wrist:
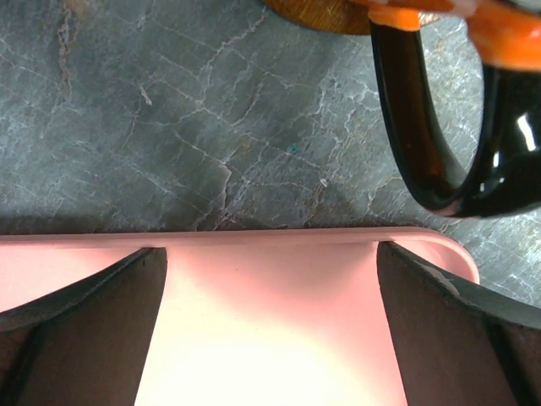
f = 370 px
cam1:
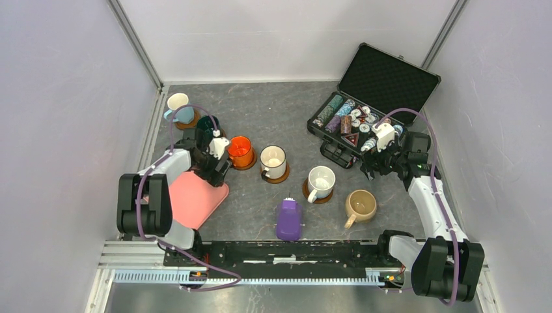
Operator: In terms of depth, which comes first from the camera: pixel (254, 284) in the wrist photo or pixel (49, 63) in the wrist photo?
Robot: pixel (49, 63) in the wrist photo
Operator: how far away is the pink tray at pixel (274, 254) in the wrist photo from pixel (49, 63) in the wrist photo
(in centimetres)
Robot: 10.7
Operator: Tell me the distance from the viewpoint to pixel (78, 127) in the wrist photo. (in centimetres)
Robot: 13.0
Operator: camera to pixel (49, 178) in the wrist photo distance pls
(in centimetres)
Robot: 13.9
